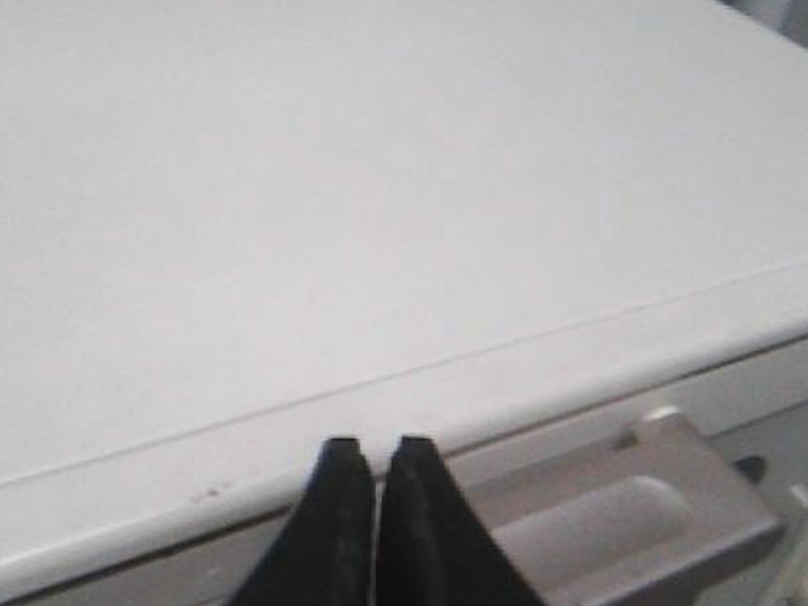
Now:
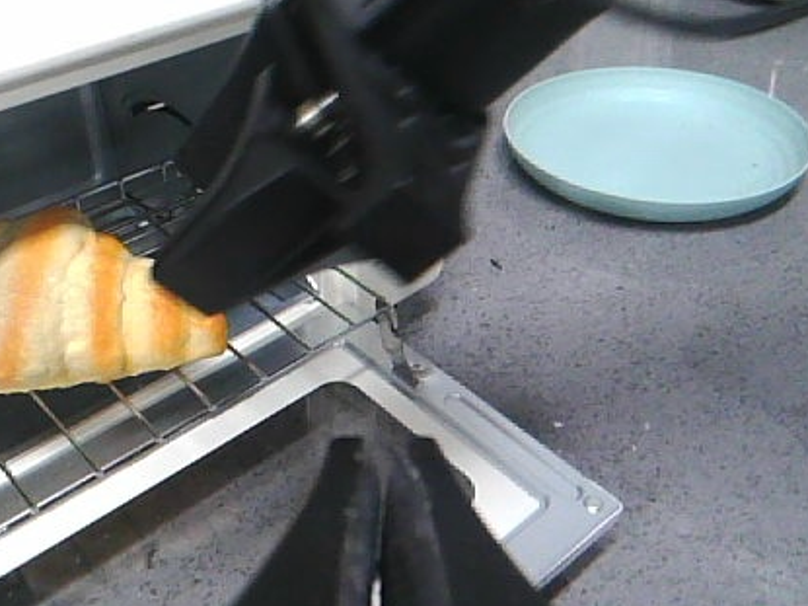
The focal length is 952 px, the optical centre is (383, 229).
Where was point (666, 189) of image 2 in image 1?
out of view
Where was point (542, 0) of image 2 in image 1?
moved
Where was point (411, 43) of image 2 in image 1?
moved
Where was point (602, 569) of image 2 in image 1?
out of view
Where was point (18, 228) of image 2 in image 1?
hidden
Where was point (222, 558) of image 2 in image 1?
out of view
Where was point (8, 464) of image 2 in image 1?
out of view
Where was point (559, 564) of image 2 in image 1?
out of view
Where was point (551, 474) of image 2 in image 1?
out of view
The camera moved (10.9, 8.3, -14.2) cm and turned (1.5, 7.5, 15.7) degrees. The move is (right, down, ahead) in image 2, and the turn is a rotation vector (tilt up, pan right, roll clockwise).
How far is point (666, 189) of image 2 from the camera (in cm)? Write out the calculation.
Match in image 1: out of view, so can't triangulate
Estimated depth ≈ 60.2 cm
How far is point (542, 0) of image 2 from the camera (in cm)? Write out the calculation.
Match in image 1: it moved, so can't triangulate
Estimated depth ≈ 22.4 cm
